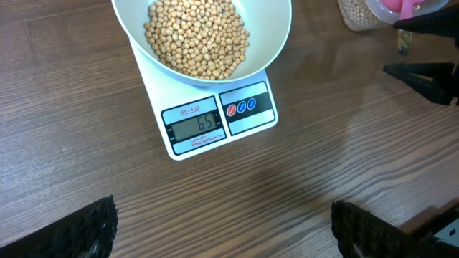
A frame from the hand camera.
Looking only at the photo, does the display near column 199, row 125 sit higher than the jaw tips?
Yes.

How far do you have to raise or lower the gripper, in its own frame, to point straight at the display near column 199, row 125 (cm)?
Down by 4.8 centimeters.

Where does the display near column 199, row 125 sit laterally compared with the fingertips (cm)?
Left by 3.7 centimeters.

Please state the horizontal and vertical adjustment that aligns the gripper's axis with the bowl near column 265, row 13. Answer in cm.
Right by 4.1 centimeters / up by 7.4 centimeters.

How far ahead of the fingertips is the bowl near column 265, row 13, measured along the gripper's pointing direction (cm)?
~22.9 centimeters.

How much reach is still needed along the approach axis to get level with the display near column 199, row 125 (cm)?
~18.6 centimeters.

